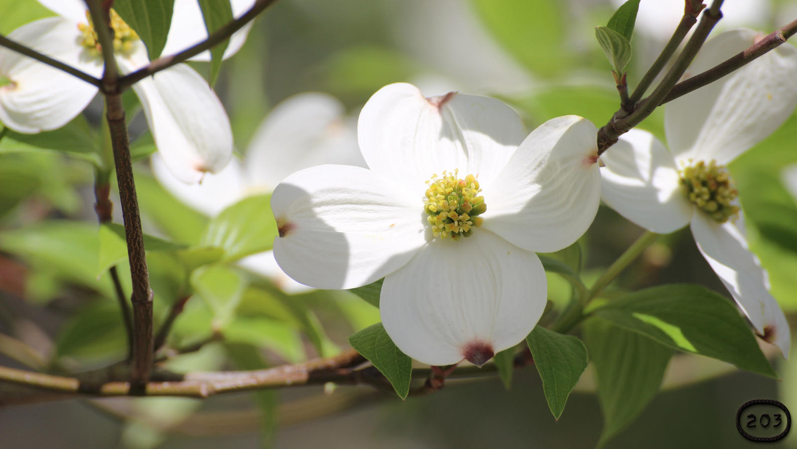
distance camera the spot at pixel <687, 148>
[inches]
9.3 in.
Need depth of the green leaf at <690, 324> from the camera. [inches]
Estimated at 8.3 in.
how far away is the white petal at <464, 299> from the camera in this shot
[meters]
0.193 m from the camera.
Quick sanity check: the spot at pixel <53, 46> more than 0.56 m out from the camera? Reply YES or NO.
NO
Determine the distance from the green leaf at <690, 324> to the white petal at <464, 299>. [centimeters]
About 6.3 cm apart.
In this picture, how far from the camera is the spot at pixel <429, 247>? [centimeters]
Roughly 20.1 cm from the viewpoint.
